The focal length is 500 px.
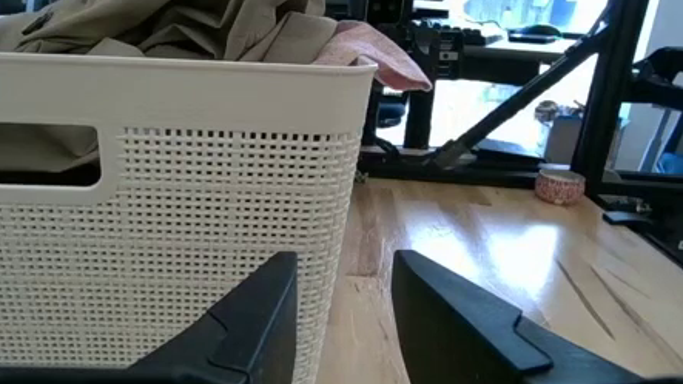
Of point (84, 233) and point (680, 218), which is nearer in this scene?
point (84, 233)

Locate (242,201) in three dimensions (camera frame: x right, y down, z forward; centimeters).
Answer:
(-3.9, 0.4, 19.3)

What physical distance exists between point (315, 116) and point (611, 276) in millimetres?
549

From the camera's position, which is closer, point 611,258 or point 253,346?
point 253,346

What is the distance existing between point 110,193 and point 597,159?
881 mm

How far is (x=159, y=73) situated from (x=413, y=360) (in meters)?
0.13

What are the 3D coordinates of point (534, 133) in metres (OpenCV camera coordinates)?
(0.376, -0.116, 1.030)

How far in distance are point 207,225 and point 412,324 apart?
124mm

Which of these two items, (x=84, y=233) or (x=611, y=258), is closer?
(x=84, y=233)

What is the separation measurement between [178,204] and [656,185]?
0.91 meters

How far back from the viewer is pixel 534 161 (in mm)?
978

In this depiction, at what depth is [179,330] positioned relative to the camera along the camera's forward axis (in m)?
0.21

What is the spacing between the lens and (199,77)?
16.8 cm

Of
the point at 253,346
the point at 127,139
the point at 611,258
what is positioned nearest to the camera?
the point at 253,346

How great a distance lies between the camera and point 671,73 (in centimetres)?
105.7

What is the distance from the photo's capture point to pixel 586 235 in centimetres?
73.4

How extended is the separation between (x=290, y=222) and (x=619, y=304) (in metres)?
0.48

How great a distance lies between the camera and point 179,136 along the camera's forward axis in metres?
0.18

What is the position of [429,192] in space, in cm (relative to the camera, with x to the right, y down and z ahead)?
(14.7, 0.0, 87.7)

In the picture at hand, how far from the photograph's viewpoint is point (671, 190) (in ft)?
2.87

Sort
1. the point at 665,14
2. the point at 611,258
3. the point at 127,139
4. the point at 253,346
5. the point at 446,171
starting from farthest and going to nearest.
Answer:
the point at 665,14 → the point at 446,171 → the point at 611,258 → the point at 127,139 → the point at 253,346

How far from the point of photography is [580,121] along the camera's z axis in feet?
3.07

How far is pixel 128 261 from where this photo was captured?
7.78 inches
